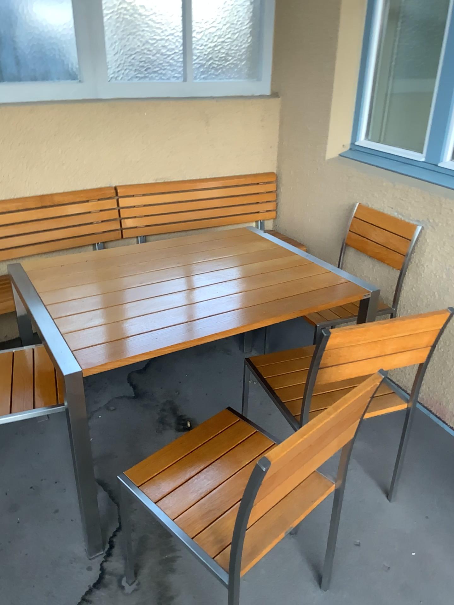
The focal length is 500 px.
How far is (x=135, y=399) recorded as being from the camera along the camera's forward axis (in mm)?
2445

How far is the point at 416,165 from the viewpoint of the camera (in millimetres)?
2490

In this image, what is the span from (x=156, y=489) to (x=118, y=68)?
2.43 meters

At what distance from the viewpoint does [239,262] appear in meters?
2.12

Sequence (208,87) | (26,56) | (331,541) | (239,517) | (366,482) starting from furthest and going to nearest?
(208,87)
(26,56)
(366,482)
(331,541)
(239,517)

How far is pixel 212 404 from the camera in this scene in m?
2.42

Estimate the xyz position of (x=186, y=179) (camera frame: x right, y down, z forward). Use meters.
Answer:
(-0.25, -0.73, 3.13)

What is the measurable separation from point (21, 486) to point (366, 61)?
108 inches

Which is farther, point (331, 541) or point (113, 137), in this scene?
point (113, 137)

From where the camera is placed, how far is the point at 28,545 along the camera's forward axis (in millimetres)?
1707

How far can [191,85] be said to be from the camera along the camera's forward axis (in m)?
3.04

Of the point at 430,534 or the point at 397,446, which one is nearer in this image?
the point at 430,534

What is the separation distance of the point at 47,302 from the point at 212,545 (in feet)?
3.24

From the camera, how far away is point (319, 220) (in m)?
3.01

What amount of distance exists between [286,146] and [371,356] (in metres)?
2.01

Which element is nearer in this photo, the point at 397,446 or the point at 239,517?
the point at 239,517

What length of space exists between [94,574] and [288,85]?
2714 millimetres

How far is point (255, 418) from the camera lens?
2.36 meters

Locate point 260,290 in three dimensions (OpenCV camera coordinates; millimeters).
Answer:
(127, -19, 1870)

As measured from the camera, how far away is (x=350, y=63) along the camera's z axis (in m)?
2.67

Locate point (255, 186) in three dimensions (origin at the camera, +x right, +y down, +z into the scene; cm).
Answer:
(19, -72, 331)

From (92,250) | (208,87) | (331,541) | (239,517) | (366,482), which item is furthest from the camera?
(208,87)

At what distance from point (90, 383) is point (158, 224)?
1.09m
